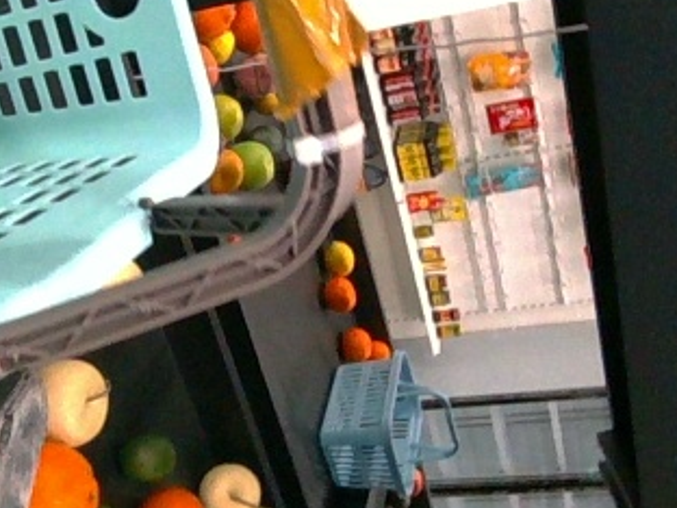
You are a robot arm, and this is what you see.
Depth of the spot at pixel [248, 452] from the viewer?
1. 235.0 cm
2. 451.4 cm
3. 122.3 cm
3

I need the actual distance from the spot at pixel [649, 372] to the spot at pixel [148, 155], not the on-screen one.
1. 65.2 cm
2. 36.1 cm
2

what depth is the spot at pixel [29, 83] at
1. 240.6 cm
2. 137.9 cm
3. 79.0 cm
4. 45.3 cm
4

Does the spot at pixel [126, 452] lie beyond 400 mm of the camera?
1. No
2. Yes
2

